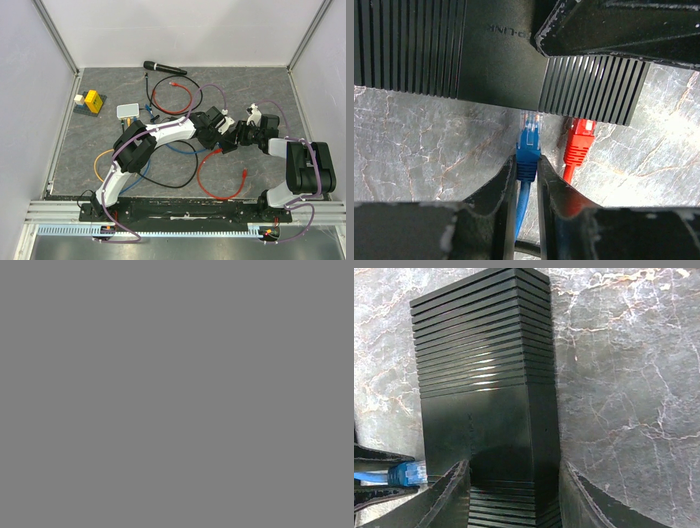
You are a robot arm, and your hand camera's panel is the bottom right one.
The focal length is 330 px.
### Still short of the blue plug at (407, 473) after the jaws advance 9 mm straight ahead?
Yes.

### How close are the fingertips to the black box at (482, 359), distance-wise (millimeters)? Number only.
50

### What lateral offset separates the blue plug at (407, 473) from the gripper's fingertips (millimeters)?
left by 64

